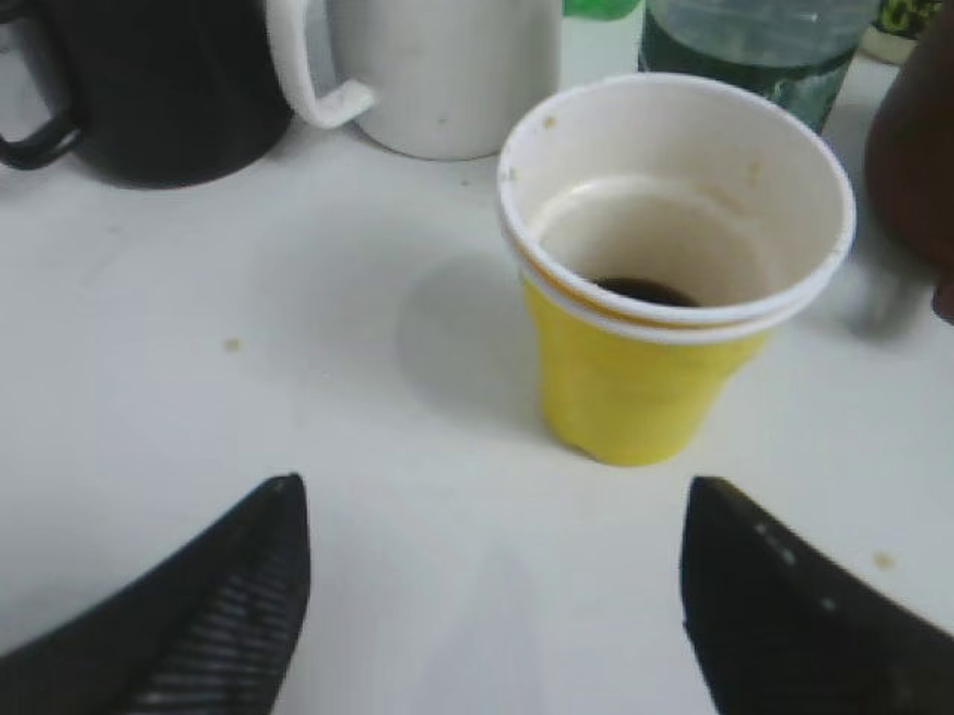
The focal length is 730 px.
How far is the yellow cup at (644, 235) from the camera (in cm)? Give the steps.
Real span ≈ 7.7 cm
Opposite edges: (540, 354), (764, 101)
Apparent span = √((764 − 540)² + (354 − 101)²) = 338 px
Distance from the camera = focal length × real span / apparent span = 730 × 7.7 / 338 = 16.6 cm
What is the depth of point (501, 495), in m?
0.201
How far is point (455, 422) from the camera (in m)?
0.214
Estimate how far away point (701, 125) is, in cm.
17.8
